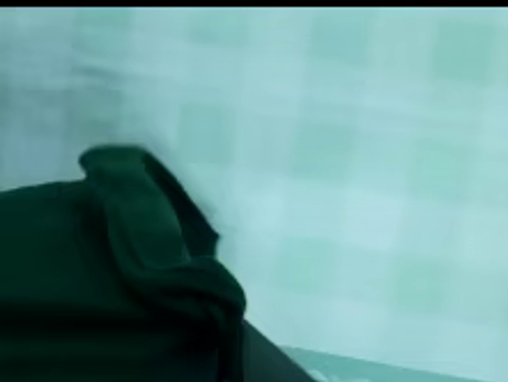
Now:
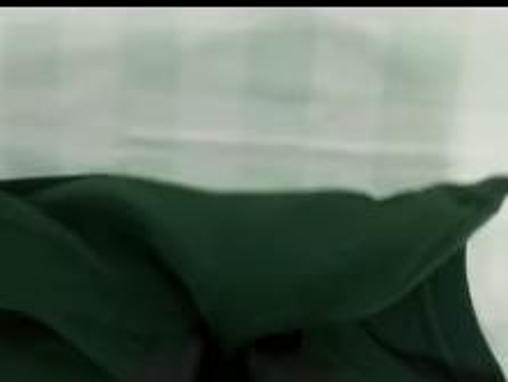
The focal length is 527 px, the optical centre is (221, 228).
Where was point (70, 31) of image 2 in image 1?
out of view
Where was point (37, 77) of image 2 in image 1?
out of view
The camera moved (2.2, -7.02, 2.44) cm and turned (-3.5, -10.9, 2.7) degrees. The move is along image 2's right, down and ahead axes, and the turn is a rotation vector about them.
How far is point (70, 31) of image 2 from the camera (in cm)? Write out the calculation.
Match in image 1: out of view, so can't triangulate
Depth ≈ 33.1 cm
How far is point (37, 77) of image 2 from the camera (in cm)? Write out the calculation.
Match in image 1: out of view, so can't triangulate
Depth ≈ 34.3 cm
